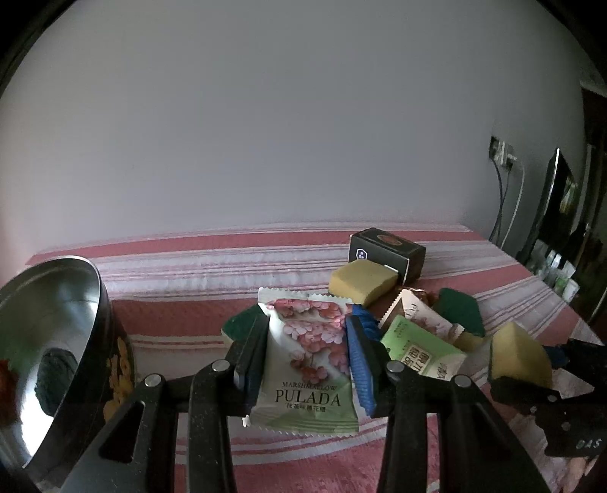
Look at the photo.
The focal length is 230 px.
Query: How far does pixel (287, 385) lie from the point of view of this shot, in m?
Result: 0.091
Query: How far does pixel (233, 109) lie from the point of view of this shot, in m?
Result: 0.305
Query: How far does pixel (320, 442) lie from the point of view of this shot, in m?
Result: 0.122
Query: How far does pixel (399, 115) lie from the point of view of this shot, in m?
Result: 0.381
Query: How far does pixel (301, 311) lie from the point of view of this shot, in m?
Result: 0.119
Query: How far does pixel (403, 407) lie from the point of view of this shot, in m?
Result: 0.057
